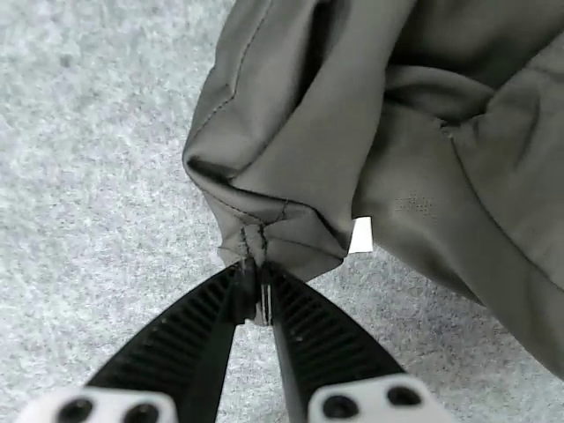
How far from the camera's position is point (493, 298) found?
0.541 feet

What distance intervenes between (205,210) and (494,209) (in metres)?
0.116

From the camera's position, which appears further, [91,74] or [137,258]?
[137,258]

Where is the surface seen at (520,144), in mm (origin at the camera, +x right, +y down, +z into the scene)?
(90, -22, 145)

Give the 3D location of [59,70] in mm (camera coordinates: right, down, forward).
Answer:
(-76, -49, 145)

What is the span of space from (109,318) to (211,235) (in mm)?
72

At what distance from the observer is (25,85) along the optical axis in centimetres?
14.8

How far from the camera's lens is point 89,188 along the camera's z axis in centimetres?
16.7

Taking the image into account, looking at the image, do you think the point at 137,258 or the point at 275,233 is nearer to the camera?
the point at 275,233

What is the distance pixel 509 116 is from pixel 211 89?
0.346 feet

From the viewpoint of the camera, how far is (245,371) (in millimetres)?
214

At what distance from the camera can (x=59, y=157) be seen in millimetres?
161

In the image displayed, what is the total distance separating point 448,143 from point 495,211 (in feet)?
0.114

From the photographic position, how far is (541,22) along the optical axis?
130mm

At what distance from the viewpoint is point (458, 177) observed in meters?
0.153

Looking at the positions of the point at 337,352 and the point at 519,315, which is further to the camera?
the point at 519,315

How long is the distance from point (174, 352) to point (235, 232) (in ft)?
0.222

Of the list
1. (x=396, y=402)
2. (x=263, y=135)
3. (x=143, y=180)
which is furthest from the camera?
(x=143, y=180)

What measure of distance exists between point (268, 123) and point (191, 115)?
3.7 cm

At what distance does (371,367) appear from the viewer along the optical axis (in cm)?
8.4

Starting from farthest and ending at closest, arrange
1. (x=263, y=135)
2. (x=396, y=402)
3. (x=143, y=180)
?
(x=143, y=180), (x=263, y=135), (x=396, y=402)

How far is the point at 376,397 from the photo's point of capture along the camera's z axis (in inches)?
2.88

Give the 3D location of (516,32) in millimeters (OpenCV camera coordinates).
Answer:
(80, -57, 131)
